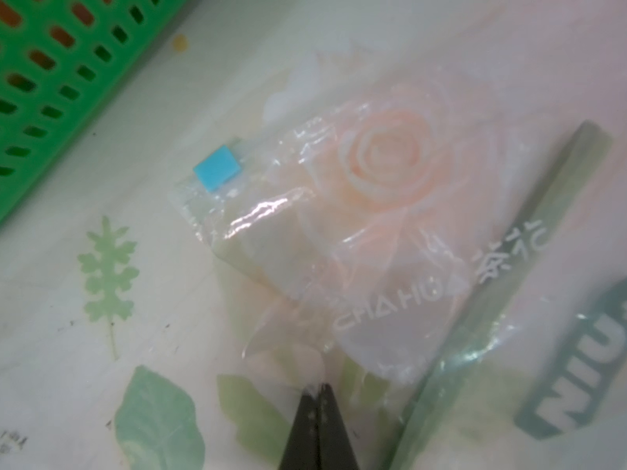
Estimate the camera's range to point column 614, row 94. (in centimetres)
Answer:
9
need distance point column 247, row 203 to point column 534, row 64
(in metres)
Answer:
0.11
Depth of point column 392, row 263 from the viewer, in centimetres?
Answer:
9
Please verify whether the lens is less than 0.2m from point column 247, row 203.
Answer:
yes
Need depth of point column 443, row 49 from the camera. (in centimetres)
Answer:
10
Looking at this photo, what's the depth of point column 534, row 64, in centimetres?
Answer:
10
